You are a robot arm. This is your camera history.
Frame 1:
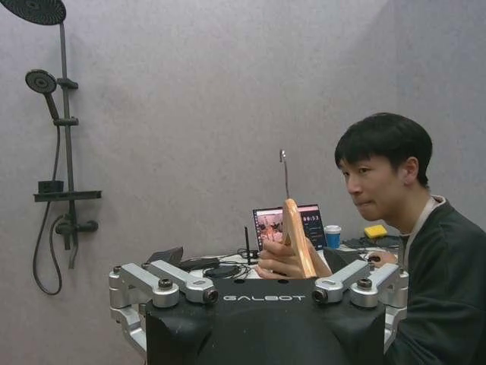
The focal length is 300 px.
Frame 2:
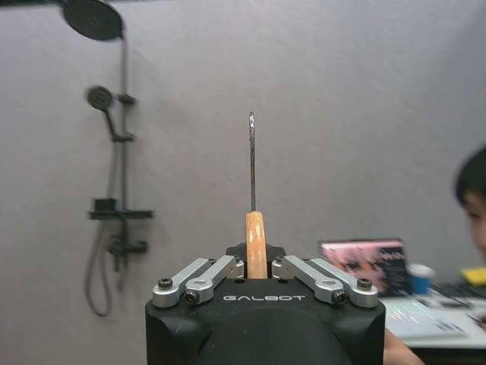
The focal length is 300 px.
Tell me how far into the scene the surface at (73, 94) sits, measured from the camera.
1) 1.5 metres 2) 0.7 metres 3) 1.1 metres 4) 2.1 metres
1
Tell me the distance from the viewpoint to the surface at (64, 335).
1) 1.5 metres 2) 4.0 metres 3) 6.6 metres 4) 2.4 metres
1
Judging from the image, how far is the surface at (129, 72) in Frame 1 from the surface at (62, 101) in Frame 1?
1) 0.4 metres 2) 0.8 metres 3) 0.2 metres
1
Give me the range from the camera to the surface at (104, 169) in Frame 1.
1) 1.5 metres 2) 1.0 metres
1
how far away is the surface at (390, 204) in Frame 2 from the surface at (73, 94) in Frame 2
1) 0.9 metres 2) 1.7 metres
2
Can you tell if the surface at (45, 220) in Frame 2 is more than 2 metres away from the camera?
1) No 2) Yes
1
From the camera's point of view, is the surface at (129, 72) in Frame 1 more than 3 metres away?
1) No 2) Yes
1
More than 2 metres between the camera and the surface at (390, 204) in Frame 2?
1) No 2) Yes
1
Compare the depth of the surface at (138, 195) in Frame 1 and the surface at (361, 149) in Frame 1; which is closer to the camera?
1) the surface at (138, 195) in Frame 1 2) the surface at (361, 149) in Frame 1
2
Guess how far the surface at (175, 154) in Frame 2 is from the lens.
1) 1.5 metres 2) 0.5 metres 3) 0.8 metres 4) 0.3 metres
1
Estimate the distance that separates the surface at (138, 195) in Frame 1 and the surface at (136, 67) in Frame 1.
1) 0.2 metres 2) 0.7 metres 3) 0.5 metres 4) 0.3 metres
2
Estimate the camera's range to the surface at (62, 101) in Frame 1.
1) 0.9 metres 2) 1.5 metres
2
